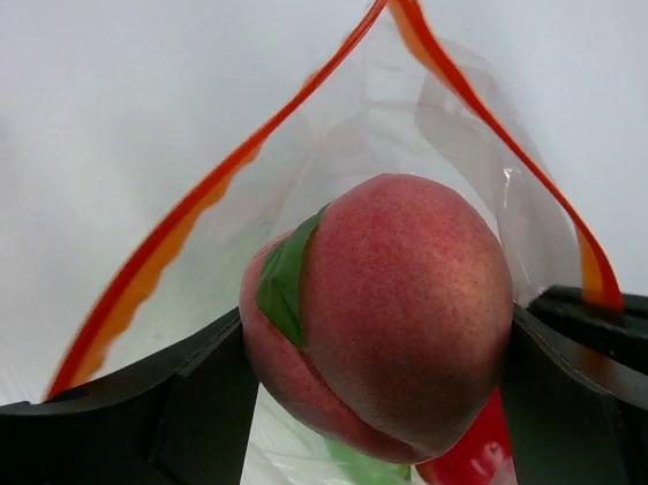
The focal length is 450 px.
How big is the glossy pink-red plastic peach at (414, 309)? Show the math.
True size ≈ 6.8 cm
Endpoints: (277, 400), (502, 252)
Apparent size = sqrt((502 - 277)^2 + (400 - 252)^2) = 269 px
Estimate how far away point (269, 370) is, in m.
0.11
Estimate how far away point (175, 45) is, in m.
0.25
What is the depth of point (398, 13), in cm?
29.4
